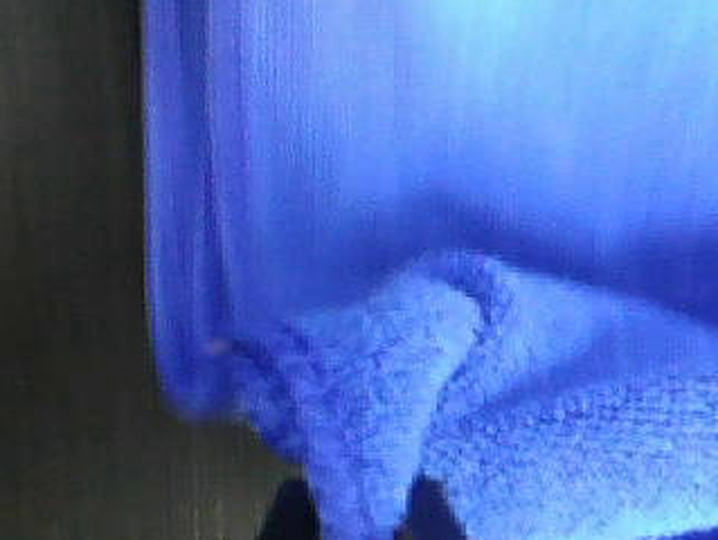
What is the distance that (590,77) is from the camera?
16.4 cm

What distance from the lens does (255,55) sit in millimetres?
154

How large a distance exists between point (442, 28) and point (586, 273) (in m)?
0.043

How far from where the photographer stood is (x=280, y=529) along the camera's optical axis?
103mm

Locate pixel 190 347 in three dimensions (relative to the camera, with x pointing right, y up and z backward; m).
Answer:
(-0.025, -0.012, -0.166)

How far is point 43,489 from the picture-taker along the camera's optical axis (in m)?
0.173

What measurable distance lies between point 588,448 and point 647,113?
0.168 ft

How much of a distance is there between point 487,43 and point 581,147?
2.1 cm

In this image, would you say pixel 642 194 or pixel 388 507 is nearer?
pixel 388 507

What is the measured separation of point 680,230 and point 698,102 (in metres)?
0.019

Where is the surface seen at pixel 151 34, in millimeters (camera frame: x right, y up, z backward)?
(-29, 33, -156)

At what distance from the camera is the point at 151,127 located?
0.519ft

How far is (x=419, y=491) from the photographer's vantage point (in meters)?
0.113

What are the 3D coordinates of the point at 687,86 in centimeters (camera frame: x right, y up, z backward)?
(4.9, 2.7, -16.7)

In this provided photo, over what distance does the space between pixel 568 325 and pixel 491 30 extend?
0.044m

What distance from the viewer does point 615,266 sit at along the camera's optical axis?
0.555 ft

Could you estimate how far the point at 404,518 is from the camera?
0.105 meters

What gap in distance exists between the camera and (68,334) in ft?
0.558

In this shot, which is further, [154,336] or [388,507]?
[154,336]

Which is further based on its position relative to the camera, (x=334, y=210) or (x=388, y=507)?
(x=334, y=210)

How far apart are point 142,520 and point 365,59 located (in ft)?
0.266
